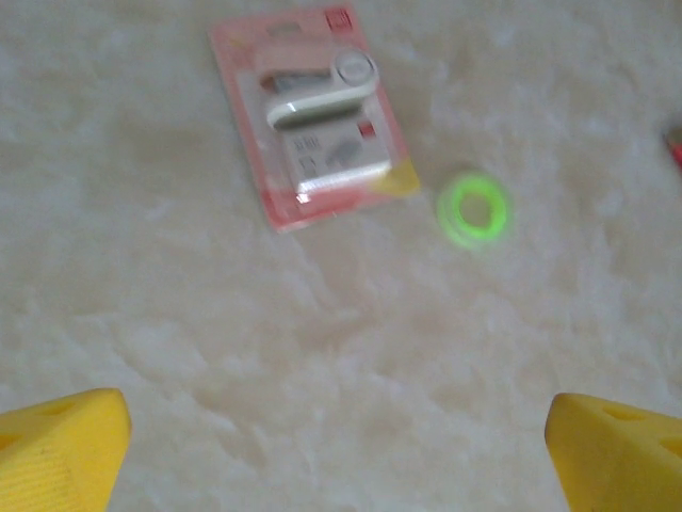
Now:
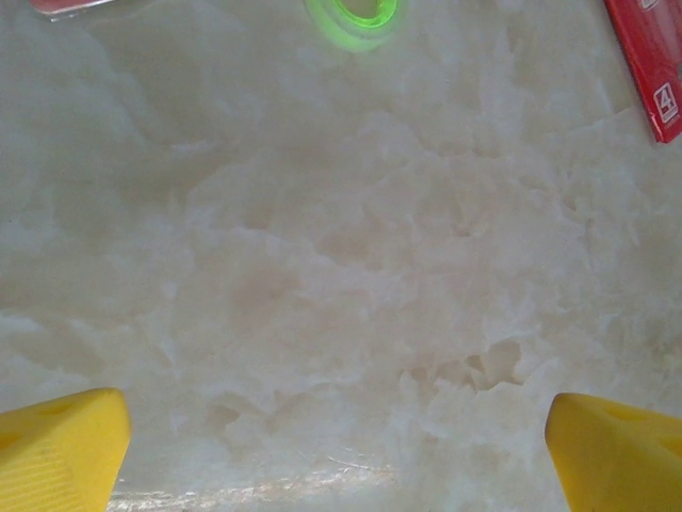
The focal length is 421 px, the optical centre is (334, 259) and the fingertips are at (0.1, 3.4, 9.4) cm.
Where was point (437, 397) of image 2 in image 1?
out of view
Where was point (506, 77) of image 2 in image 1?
[604, 267]
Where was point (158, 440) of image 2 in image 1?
out of view
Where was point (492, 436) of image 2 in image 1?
out of view
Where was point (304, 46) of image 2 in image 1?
[433, 246]
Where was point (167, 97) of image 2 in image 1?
[337, 280]
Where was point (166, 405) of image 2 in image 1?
out of view
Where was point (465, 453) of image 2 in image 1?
out of view
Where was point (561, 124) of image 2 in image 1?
[662, 307]
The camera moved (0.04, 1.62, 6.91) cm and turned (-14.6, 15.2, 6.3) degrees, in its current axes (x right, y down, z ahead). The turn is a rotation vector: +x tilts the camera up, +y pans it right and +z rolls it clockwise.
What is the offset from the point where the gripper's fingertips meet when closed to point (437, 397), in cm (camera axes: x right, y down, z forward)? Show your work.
Same point in image 1: out of view, so can't triangulate
Depth by eye ≈ 21.6 cm
Right of the camera = (x − centre x) × depth / focal length = (437 − 334) × 21.6 / 421 = 5.3 cm
Down from the camera = (y − centre y) × depth / focal length = (397 − 259) × 21.6 / 421 = 7.1 cm
Offset = (right, down, depth) − fingertips = (5.3, 7.1, 21.6) − (0.1, 3.4, 9.4) = (5.2, 3.7, 12.2) cm
Would closing now pinch that exact spot? no
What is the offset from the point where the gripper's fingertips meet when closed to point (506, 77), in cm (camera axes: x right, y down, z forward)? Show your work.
Same point in image 1: (604, 267)
Lens distortion: small
With the camera's turn undone = (604, 267) rotated by (14.6, -15.2, -6.3) degrees = (466, 141)
Disparity in y = 141 − 77 = 64 px
Pixels from centre = 141 − 259 = -118 px
Depth = (focal length × move down − pixels from centre × move ahead) / disparity = (421 × 1.62 − (-118) × 6.91) / 64 = (682.02 − (-815.38)) / 64 = 1497.4 / 64 = 23.4 cm
Right of the camera ≈ 9.7 cm
Down from the camera ≈ -10.2 cm
Offset = (right, down, depth) − fingertips = (9.7, -10.2, 23.4) − (0.1, 3.4, 9.4) = (9.6, -13.6, 14.0) cm
Would closing now pinch that exact spot? no
